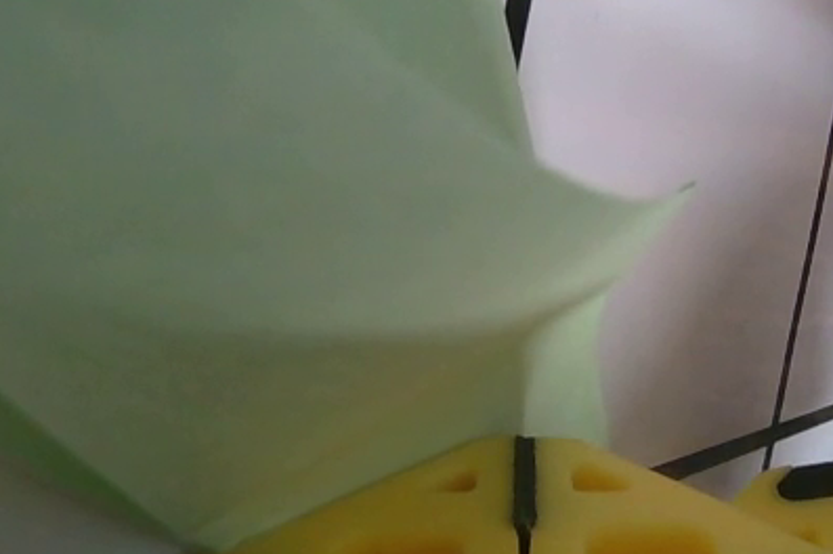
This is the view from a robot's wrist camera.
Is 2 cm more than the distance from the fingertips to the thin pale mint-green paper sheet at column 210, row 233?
no

